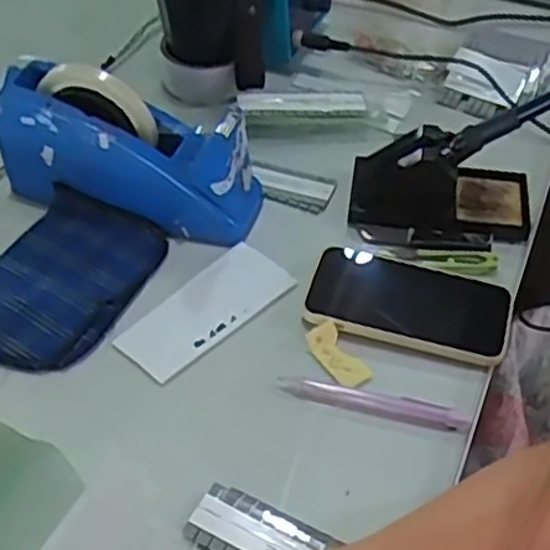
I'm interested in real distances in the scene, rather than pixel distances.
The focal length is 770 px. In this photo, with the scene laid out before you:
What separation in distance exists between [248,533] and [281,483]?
4.3cm

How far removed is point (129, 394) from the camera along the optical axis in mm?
573

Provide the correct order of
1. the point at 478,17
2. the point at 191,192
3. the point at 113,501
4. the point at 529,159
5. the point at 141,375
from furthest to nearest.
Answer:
the point at 478,17
the point at 529,159
the point at 191,192
the point at 141,375
the point at 113,501

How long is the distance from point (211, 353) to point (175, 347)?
0.091 ft

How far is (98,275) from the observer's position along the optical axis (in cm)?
65.2

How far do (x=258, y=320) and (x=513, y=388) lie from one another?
50.6 cm

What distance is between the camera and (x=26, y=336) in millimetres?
605

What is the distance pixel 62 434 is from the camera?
54.4 cm

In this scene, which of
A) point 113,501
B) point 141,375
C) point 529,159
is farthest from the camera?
point 529,159

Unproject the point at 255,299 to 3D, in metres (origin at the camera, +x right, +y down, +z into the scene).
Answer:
(-0.015, 0.020, 0.629)

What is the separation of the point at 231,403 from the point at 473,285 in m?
0.223

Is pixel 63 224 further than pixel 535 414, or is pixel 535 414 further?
pixel 535 414

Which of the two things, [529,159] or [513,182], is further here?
[529,159]

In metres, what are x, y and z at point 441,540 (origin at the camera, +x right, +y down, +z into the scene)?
(0.088, 0.141, 0.394)

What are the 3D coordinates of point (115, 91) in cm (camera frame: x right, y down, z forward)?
(-12.3, -14.3, 63.8)

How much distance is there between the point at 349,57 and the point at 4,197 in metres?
0.375

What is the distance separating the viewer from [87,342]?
605mm

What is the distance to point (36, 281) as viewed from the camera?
64.9 centimetres

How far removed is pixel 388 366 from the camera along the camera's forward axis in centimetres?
59.0

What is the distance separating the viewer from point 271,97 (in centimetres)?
78.8

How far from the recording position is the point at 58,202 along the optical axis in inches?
27.33

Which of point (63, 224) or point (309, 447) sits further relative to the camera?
point (63, 224)

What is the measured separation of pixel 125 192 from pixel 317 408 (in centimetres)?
25.0
